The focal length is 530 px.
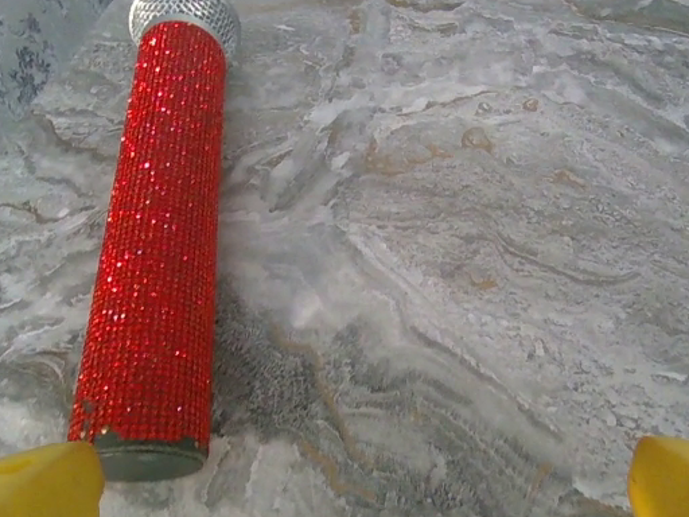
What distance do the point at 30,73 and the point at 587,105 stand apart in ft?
1.128

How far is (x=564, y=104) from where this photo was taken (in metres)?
0.241

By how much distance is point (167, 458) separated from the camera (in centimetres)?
14.5

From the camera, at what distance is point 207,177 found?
0.204 m

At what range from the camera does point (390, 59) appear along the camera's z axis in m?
0.274

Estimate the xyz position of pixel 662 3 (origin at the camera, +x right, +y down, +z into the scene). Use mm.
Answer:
(169, -135, 278)

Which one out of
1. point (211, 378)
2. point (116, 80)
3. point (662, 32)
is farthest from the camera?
point (116, 80)

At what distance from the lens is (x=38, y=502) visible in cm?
7.8

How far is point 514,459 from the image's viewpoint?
15.6 cm

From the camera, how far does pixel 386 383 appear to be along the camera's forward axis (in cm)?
17.5

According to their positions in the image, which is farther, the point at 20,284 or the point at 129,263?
the point at 20,284

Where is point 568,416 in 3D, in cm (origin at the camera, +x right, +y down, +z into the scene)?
(7.0, 4.9, 16.2)

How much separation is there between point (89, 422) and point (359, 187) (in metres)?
0.135

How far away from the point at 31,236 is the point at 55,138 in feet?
0.208

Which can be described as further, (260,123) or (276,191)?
(260,123)

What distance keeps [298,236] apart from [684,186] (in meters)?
0.156

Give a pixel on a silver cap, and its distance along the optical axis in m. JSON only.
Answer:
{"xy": [186, 0], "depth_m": 0.242}

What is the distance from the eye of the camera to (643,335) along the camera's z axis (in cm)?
17.4
